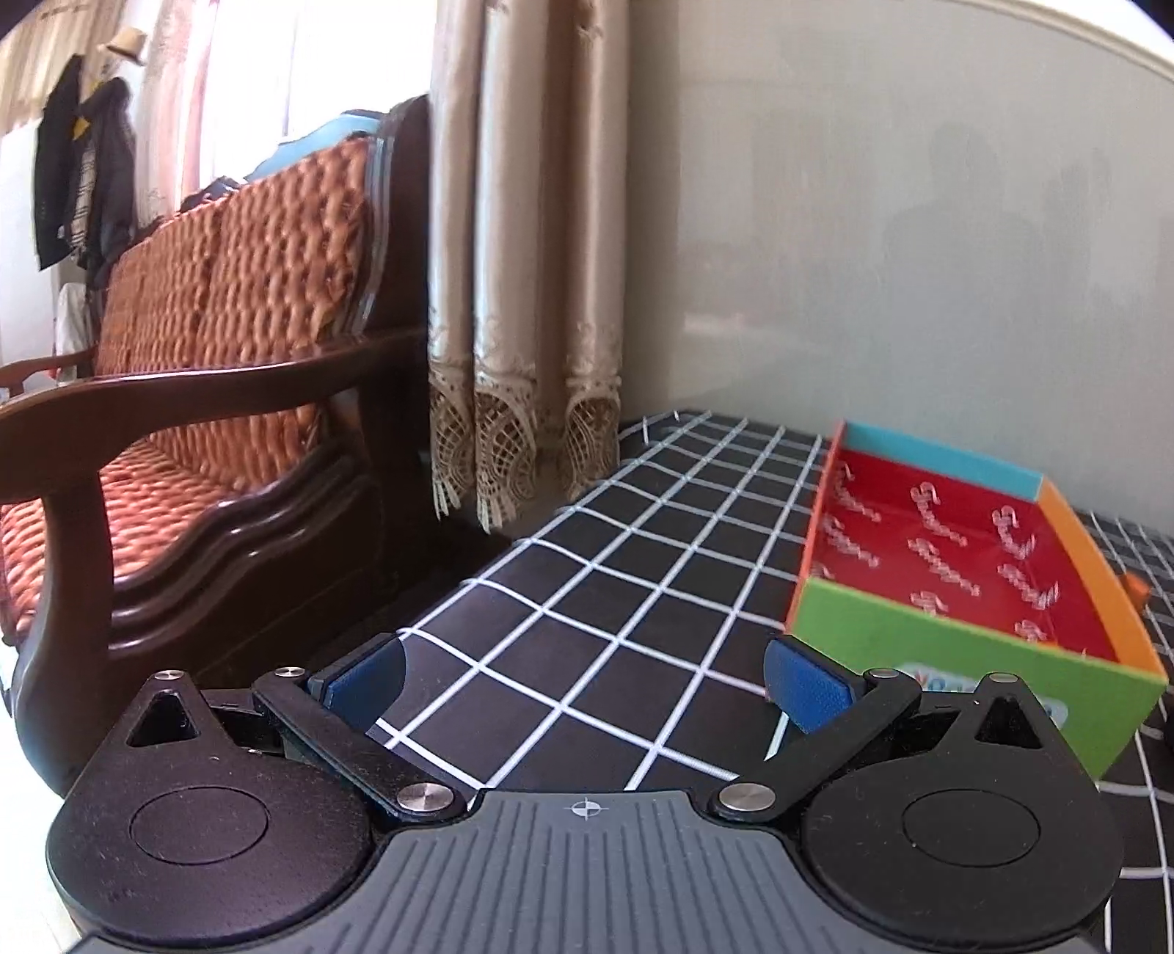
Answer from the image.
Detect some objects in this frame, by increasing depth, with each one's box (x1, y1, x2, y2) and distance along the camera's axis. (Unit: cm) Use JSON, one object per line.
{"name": "colorful open box", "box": [787, 423, 1167, 778], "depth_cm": 28.6}
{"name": "beige curtain", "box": [429, 0, 629, 528], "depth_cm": 42.6}
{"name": "blue cloth", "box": [245, 113, 379, 182], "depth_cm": 62.5}
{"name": "brown leather sofa", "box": [0, 98, 437, 793], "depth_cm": 73.1}

